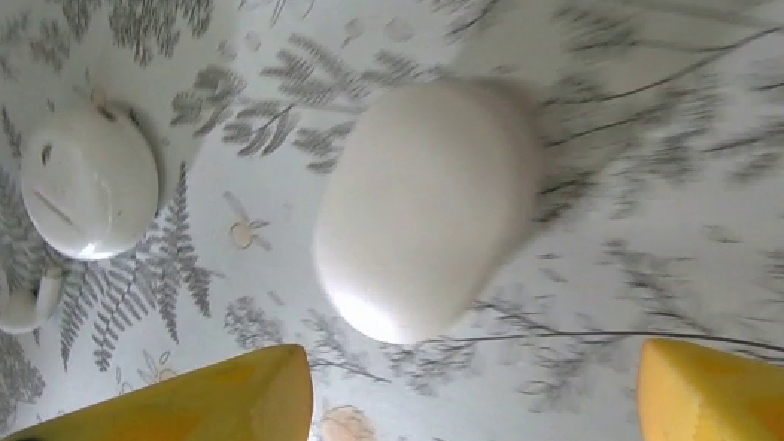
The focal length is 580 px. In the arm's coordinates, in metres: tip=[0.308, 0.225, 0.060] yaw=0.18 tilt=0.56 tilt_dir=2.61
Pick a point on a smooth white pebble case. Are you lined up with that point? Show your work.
Smooth white pebble case: pixel (422, 209)
Spot straight below the gripper: (558, 287)
Offset right in the picture ≈ -0.021 m
Offset up in the picture ≈ 0.021 m
Picture right, in the arm's axes = (cos(yaw), sin(yaw)) = (cos(0.18), sin(0.18)) = (0.984, 0.179)
Picture up, in the arm's axes = (-sin(yaw), cos(yaw)) = (-0.179, 0.984)
Move = offset right * picture right + offset up * picture up = -0.021 * (0.984, 0.179) + 0.021 * (-0.179, 0.984) = (-0.024, 0.017) m
Goal = tip + move = (0.308, 0.225) + (-0.024, 0.017) = (0.284, 0.242) m
Distance to move = sqrt((-0.024)^2 + 0.017^2) = 0.029 m
Lined up (within 0.02 m)? 0.029 >= 0.02, so no
